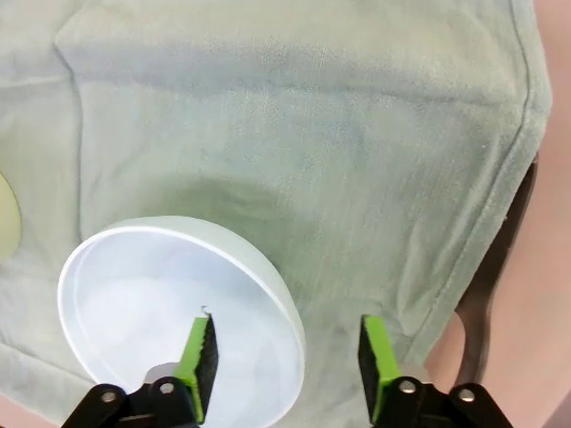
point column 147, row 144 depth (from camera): 17.4 centimeters
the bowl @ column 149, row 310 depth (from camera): 16.6 centimeters
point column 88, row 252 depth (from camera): 14.7 centimeters
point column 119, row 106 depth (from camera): 16.6 centimeters
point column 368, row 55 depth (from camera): 13.4 centimeters
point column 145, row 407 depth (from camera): 9.4 centimeters
